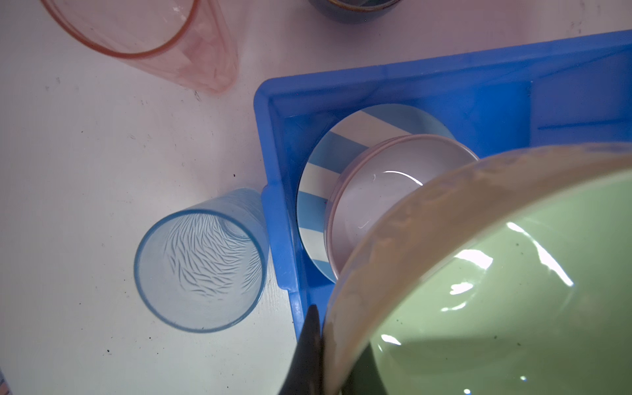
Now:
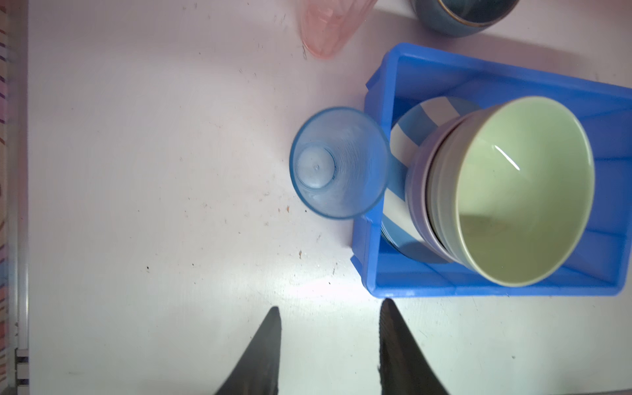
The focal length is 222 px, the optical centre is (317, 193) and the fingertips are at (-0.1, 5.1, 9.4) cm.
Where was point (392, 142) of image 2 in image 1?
[305, 181]
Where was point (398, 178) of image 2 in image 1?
[317, 214]
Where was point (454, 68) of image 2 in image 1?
[347, 86]
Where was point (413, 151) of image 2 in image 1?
[334, 181]
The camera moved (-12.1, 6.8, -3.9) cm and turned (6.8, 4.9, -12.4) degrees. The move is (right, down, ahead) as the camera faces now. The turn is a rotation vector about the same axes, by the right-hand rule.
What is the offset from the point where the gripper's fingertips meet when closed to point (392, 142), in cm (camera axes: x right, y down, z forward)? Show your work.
Same point in image 1: (305, 181)
Lens distortion: small
Corrected for the turn = (305, 181) rotated by (-6.8, -4.9, 12.4) degrees = (286, 203)
Disparity in x = 286 − 392 = -106 px
Pixels from centre = 286 − 317 = -31 px
Depth = (focal length × move right − pixels from centre × move ahead) ÷ disparity = (222 × (-12.1) − (-31) × (-3.9)) ÷ (-106) = (-2686.2 − 120.9) ÷ (-106) = -2807.1 ÷ (-106) = 26.5 cm
Right of the camera ≈ 8.9 cm
Down from the camera ≈ -5.8 cm
Offset = (right, down, depth) − fingertips = (8.9, -5.8, 26.5) − (-0.1, 5.1, 9.4) = (9.0, -10.9, 17.1) cm
Would closing now pinch that exact spot? no
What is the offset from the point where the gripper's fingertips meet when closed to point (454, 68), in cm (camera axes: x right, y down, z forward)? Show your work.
Same point in image 1: (347, 86)
Lens distortion: small
Corrected for the turn = (347, 86) rotated by (-6.8, -4.9, 12.4) degrees = (345, 124)
Disparity in x = 345 − 454 = -109 px
Pixels from centre = 345 − 317 = 28 px
Depth = (focal length × move right − pixels from centre × move ahead) ÷ disparity = (222 × (-12.1) − 28 × (-3.9)) ÷ (-109) = (-2686.2 − (-109.2)) ÷ (-109) = -2577 ÷ (-109) = 23.6 cm
Right of the camera ≈ 14.5 cm
Down from the camera ≈ -12.4 cm
Offset = (right, down, depth) − fingertips = (14.5, -12.4, 23.6) − (-0.1, 5.1, 9.4) = (14.6, -17.5, 14.2) cm
Would closing now pinch that exact spot? no
